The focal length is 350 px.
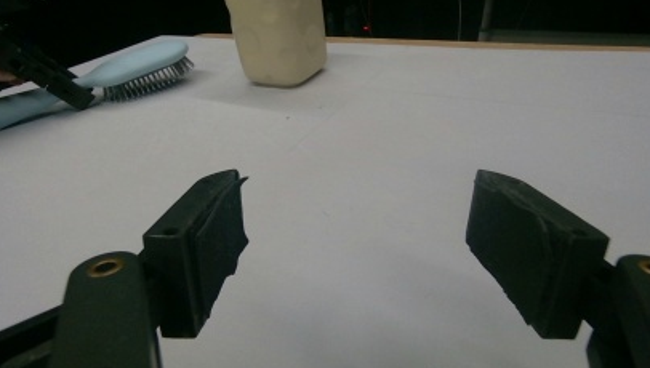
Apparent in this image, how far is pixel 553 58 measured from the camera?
14.23 inches

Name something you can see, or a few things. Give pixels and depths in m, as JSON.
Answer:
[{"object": "brush", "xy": [136, 68], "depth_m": 0.390}]

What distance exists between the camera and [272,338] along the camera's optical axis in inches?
5.82

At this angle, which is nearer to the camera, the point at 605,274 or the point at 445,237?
the point at 605,274

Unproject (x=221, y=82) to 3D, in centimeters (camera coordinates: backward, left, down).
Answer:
(-42.2, 12.5, -12.3)

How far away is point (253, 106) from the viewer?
13.76 inches

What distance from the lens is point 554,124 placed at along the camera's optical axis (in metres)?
0.257

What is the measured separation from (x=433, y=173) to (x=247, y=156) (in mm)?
139

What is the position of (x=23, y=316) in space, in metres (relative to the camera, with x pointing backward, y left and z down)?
(-0.171, 0.148, 0.065)

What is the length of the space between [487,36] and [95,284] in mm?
1745

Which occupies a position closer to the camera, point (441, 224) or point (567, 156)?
point (441, 224)

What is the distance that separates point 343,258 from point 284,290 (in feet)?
0.111

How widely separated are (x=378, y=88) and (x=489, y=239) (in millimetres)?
281

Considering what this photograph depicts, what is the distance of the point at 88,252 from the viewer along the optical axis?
204mm

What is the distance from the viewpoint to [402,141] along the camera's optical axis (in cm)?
26.2

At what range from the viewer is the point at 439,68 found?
14.88 inches

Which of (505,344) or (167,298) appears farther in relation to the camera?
(505,344)

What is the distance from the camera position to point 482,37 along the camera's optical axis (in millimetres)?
1502
